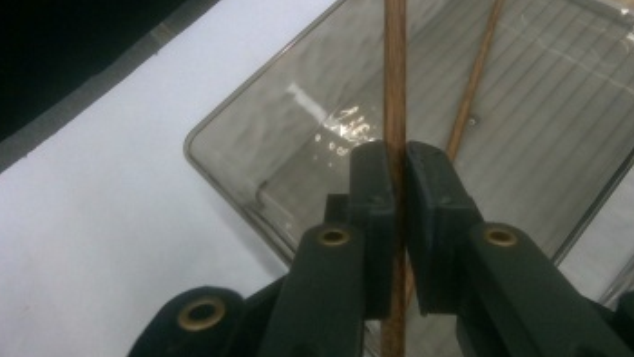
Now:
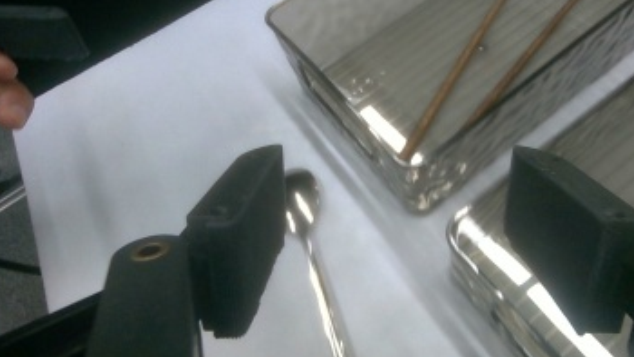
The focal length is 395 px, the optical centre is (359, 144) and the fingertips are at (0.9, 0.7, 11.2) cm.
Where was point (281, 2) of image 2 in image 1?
[205, 121]
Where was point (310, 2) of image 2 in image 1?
[245, 108]
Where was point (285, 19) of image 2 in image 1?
[212, 139]
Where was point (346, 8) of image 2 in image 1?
[294, 97]
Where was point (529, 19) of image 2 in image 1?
[524, 73]
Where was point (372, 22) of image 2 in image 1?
[330, 101]
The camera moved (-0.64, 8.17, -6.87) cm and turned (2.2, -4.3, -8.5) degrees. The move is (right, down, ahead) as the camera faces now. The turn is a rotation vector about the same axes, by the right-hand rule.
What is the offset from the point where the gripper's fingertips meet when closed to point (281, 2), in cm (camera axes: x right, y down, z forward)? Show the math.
In image 1: (205, 121)
Lens distortion: small
With the camera's turn undone = (205, 121) rotated by (-2.2, 4.3, 8.5) degrees = (242, 117)
Parallax in y = 117 − 2 = 115 px
Pixels from centre = 117 − 144 = -27 px
Depth = (focal length × move down − pixels from centre × move ahead) / parallax = (395 × 8.17 − (-27) × (-6.87)) / 115 = (3227.15 − 185.49) / 115 = 3041.66 / 115 = 26.4 cm
Right of the camera = (x − centre x) × depth / focal length = (281 − 359) × 26.4 / 395 = -5.2 cm
Down from the camera = (y − centre y) × depth / focal length = (2 − 144) × 26.4 / 395 = -9.5 cm
From the fingertips = (right, down, depth) − fingertips = (-5.2, -9.5, 26.4) − (0.9, 0.7, 11.2) = (-6.1, -10.2, 15.2) cm
Between the fingers? no
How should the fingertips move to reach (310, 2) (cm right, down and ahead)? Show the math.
In image 1: (245, 108)
Lens distortion: small
With the camera's turn undone = (245, 108) rotated by (-2.2, 4.3, 8.5) degrees = (282, 110)
Parallax in y = 110 − 2 = 108 px
Pixels from centre = 110 − 144 = -34 px
Depth = (focal length × move down − pixels from centre × move ahead) / parallax = (395 × 8.17 − (-34) × (-6.87)) / 108 = (3227.15 − 233.58) / 108 = 2993.57 / 108 = 27.7 cm
Right of the camera = (x − centre x) × depth / focal length = (310 − 359) × 27.7 / 395 = -3.4 cm
Down from the camera = (y − centre y) × depth / focal length = (2 − 144) × 27.7 / 395 = -10.0 cm
From the fingertips = (right, down, depth) − fingertips = (-3.4, -10.0, 27.7) − (0.9, 0.7, 11.2) = (-4.3, -10.7, 16.5) cm
Between the fingers? no
